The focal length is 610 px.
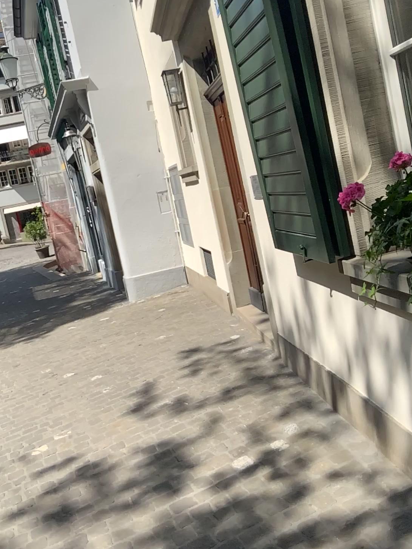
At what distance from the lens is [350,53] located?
2271 mm

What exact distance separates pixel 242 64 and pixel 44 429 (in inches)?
102

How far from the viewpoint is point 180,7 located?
4368 millimetres

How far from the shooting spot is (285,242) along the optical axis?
9.80ft

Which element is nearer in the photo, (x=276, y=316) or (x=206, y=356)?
(x=276, y=316)

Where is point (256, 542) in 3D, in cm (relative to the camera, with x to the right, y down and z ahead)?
(19, 98, 226)

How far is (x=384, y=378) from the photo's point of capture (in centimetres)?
248

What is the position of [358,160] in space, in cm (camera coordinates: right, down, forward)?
(60, -45, 235)

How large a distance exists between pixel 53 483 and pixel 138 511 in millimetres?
679

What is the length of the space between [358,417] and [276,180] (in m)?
1.16

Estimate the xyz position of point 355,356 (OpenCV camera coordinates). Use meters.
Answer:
(0.68, 0.37, 2.75)

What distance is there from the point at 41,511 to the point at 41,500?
0.36ft

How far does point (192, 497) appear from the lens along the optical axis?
8.83 feet

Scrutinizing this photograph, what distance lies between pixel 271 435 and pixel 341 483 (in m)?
0.64

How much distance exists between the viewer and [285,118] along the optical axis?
251 cm

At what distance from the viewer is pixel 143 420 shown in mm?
3713

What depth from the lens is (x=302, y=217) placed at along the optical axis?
104 inches

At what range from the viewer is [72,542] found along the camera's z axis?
261 centimetres

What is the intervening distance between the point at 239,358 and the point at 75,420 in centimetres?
121
